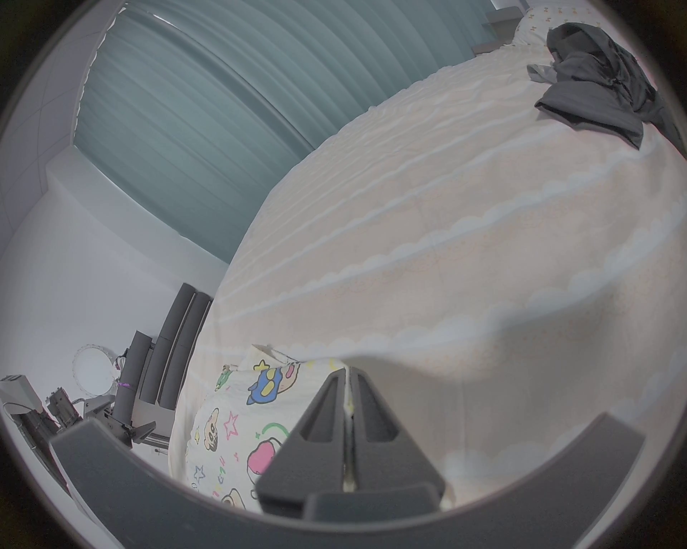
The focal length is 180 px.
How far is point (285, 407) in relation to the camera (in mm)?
88

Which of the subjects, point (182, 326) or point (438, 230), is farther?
point (182, 326)

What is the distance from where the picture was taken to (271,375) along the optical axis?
0.119 meters

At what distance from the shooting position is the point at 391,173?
0.783ft

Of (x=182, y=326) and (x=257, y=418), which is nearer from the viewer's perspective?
(x=257, y=418)

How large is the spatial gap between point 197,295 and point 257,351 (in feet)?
6.513

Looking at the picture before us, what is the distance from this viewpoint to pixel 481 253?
0.356 feet

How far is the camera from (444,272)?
12.1 centimetres

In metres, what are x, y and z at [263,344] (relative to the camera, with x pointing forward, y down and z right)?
(0.221, 0.091, -0.103)

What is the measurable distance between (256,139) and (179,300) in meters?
1.616

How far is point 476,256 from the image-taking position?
0.361 feet

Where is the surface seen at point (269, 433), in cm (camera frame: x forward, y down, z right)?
(8.0, 8.9, -4.1)

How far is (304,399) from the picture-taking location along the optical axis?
0.293ft

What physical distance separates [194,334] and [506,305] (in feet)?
6.840

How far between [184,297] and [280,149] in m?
1.643

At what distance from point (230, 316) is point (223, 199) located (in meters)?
1.514

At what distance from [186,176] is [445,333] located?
6.431 ft

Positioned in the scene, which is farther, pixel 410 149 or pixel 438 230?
pixel 410 149

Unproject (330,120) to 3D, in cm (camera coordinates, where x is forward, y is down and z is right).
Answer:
(96.4, -98.3, -7.8)

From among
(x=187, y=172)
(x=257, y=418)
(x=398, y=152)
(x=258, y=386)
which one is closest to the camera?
(x=257, y=418)

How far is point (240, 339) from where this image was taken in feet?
0.898

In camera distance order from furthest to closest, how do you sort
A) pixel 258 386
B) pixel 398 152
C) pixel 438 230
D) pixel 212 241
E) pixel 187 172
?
pixel 212 241
pixel 187 172
pixel 398 152
pixel 438 230
pixel 258 386

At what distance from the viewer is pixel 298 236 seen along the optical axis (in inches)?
12.92
